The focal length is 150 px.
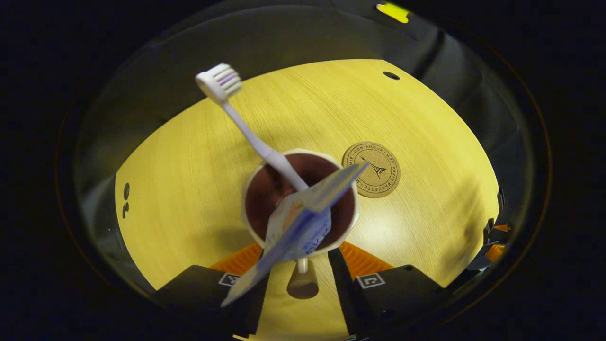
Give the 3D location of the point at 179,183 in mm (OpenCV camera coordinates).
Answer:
(-212, 17, 200)

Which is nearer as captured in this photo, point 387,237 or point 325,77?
point 387,237

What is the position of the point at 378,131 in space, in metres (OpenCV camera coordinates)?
(0.128, -0.084, 0.223)

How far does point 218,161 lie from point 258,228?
169 mm

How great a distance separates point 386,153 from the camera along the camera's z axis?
208 millimetres

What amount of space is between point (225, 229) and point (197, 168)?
123 mm

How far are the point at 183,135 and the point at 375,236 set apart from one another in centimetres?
39.7

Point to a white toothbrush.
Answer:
(259,146)

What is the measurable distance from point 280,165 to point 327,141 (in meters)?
0.140

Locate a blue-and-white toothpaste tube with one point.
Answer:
(303, 220)

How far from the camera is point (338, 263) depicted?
0.093m

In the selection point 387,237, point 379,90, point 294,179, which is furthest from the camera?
point 379,90

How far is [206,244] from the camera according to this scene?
6.70 inches

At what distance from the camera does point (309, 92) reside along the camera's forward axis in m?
0.255

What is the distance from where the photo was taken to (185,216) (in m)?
0.183

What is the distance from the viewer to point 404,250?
0.160 meters

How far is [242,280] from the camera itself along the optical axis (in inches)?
2.45

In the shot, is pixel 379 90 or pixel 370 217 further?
pixel 379 90

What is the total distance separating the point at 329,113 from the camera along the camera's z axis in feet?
0.772
